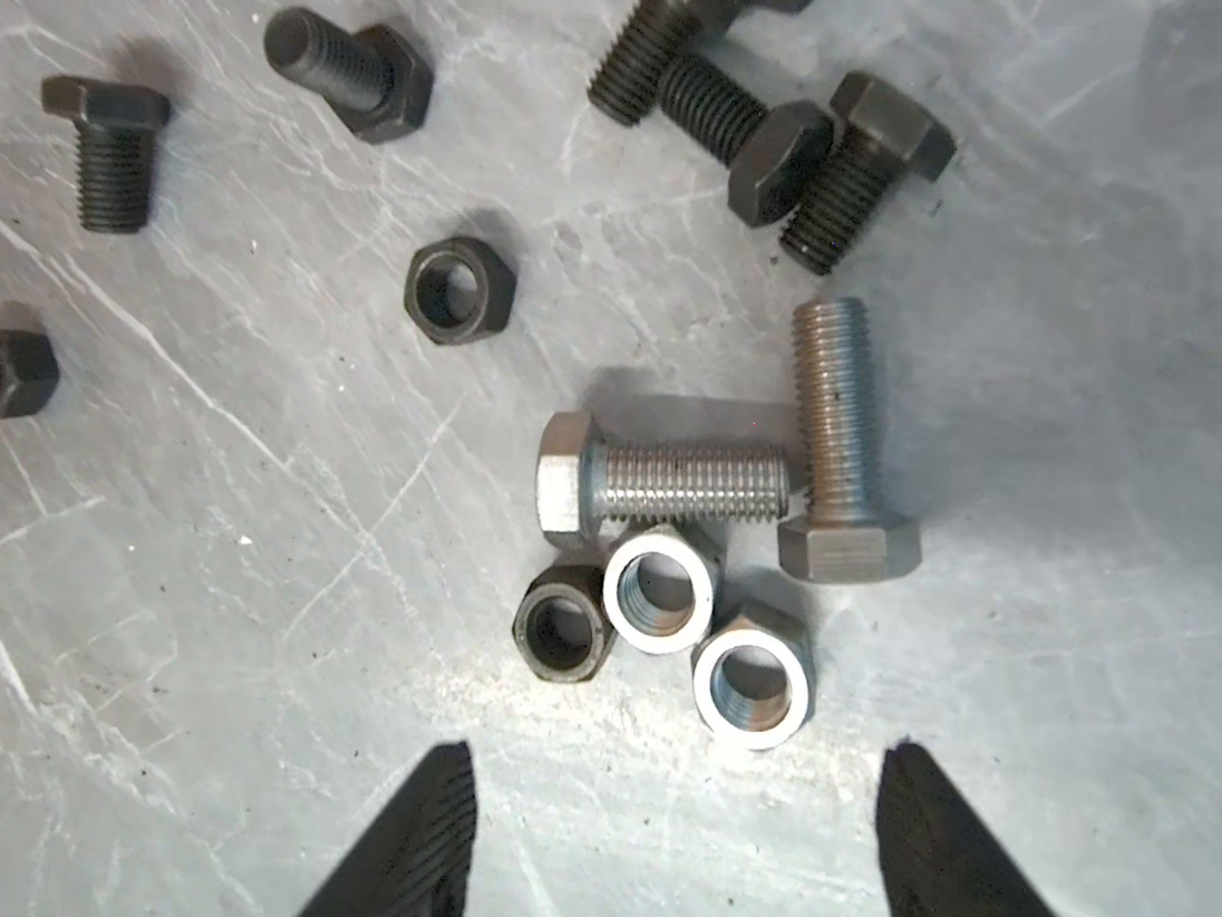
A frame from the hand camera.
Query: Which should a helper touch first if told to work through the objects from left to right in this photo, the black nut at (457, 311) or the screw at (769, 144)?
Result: The black nut
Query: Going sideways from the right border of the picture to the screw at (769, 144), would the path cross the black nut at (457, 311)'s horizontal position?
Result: No
